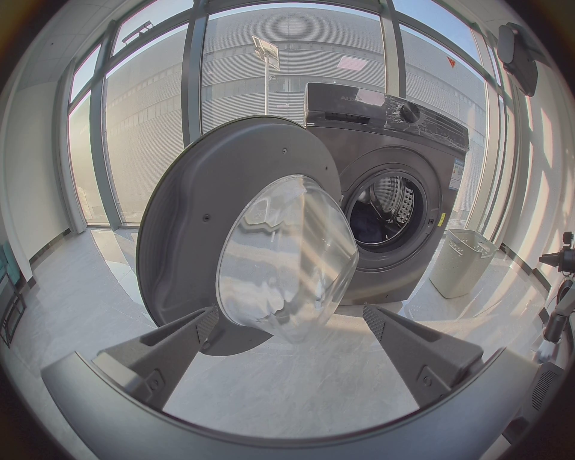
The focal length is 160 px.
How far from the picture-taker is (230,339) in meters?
0.211

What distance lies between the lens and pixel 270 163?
177 millimetres

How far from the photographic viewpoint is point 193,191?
0.395ft

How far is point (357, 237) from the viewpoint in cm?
63.3

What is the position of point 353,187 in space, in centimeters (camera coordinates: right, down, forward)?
(19.2, -12.4, 42.5)

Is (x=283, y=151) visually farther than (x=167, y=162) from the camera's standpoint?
No

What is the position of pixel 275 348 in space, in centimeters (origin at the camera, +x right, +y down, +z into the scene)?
(-4.8, 45.7, 50.5)

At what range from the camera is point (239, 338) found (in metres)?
0.228

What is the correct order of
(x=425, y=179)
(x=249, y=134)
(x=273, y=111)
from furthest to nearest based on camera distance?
(x=273, y=111) > (x=425, y=179) > (x=249, y=134)

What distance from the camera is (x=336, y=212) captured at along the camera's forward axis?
0.882ft

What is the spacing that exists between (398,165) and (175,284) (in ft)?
1.835

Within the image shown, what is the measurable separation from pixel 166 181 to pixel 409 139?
0.543 meters

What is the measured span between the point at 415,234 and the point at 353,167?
358 millimetres

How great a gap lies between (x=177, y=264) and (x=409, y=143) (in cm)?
57.0

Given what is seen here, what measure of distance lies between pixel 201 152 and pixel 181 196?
4.4 centimetres

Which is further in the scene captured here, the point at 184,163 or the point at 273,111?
the point at 273,111

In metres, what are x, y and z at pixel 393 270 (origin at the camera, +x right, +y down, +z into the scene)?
(0.433, 0.168, 0.551)

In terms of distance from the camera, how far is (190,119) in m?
0.825

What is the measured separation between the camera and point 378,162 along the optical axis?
15.03 inches

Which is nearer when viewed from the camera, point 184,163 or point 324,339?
point 184,163

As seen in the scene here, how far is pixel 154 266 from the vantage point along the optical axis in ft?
0.396

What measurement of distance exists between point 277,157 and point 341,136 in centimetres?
27.7

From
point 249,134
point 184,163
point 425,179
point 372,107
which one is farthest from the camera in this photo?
point 425,179
